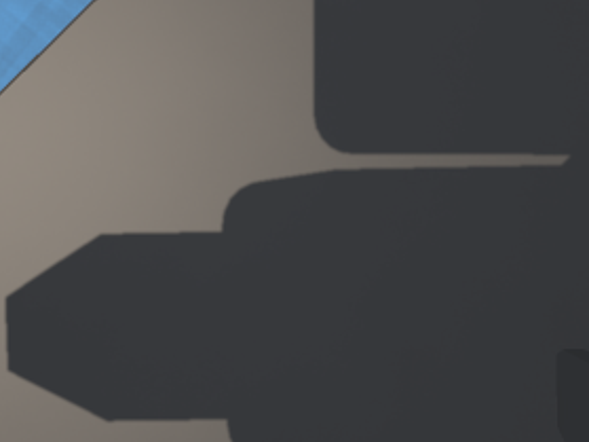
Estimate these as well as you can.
### What distance separates the box at pixel <330, 229> from the camera, in mm? Format: JSON
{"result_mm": 135}

### From this vantage point, how far off is pixel <440, 400>, in mm? Format: JSON
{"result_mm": 147}

### Work out how far pixel <45, 316> is from the camera's viewpoint. In mm, please. Format: JSON
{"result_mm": 129}

### Pixel <366, 352> is how far from the box at pixel <330, 229>, in mm? Format: JSON
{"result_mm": 26}

### From the viewpoint of this shot, is pixel <110, 295> under 200 millimeters away? Format: JSON
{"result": true}

### Report the depth value at pixel <366, 352>. In mm, please. Format: JSON
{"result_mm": 142}

